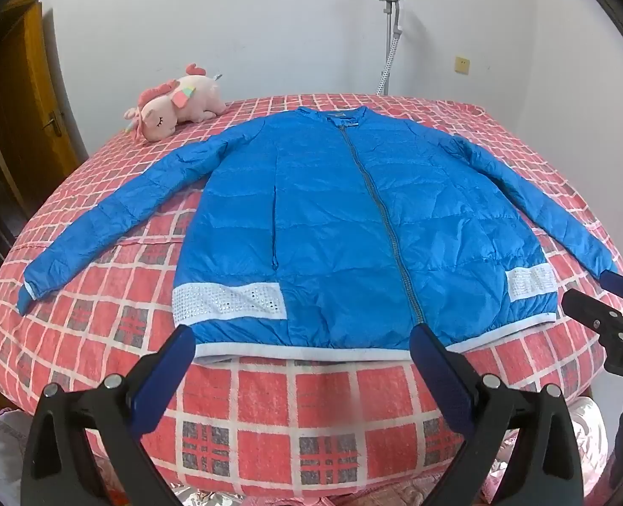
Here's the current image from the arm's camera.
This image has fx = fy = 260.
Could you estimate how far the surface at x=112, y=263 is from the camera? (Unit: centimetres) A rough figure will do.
26 cm.
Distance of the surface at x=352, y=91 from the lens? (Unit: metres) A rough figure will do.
1.10 m.
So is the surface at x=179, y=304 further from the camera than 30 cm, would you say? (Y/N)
N.
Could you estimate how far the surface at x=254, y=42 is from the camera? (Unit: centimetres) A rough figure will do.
89 cm.
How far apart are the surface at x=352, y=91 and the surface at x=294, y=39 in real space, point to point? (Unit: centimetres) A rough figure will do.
39 cm.
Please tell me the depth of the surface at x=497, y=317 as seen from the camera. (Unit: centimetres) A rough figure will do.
19 cm.
